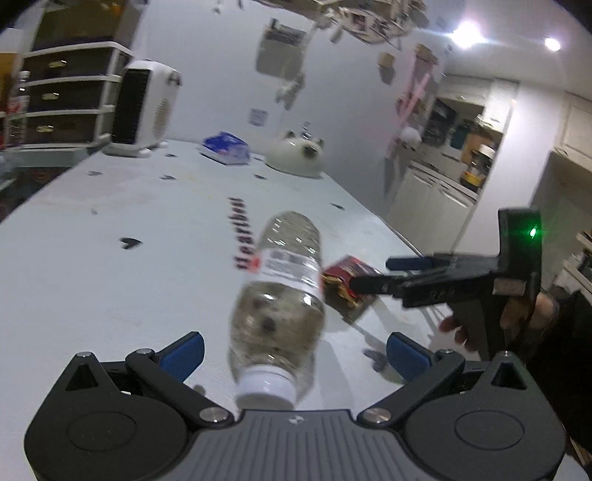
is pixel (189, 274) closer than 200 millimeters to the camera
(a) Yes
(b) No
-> (b)
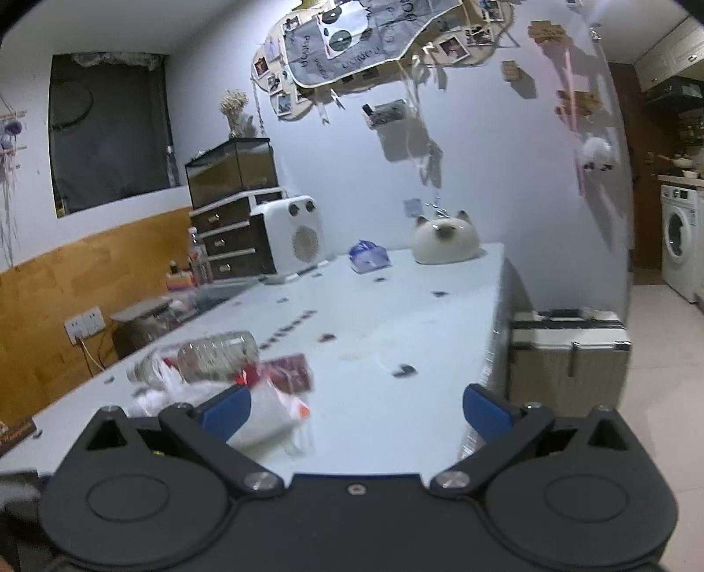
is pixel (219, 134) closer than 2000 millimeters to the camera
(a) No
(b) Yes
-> (b)
